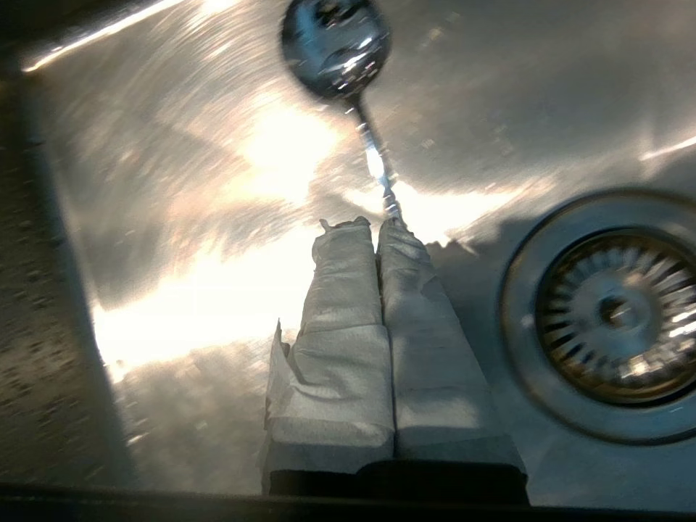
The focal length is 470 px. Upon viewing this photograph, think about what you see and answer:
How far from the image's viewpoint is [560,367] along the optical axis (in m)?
0.240

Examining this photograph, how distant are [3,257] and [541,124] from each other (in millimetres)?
273

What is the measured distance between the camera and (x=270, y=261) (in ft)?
0.855

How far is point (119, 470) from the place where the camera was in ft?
0.824

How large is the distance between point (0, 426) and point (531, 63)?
297 millimetres

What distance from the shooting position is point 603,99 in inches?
9.20

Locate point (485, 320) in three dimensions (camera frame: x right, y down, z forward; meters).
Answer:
(0.071, 0.031, 0.245)

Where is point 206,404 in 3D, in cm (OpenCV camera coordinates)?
(-8.2, 8.3, 26.6)

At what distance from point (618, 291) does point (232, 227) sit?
204 millimetres

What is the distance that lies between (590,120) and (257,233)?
18.2cm

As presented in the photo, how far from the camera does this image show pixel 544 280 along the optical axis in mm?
240

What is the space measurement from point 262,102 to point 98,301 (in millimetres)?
149

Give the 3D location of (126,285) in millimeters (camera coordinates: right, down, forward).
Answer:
(-130, 14, 267)

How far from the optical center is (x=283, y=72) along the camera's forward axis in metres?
0.256

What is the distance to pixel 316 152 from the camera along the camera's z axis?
0.839 ft

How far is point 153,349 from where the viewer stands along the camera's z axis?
26.6 centimetres

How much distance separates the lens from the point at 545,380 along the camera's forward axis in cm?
24.2

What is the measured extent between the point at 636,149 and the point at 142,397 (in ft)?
0.966
